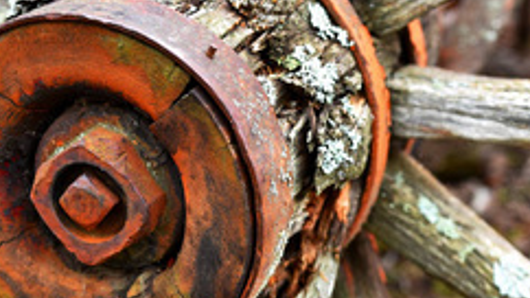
Input: How wide does the hand have to open to take the axle bolt located at 97,185?
Output: 6.4 centimetres.
Input: What is the distance between the rusty metal hub located at 108,178 and the axle bolt located at 97,185, measured point to point?
Output: 0.7 centimetres.
Input: what is distance of the rusty metal hub to the camera
Output: 44.7 centimetres.
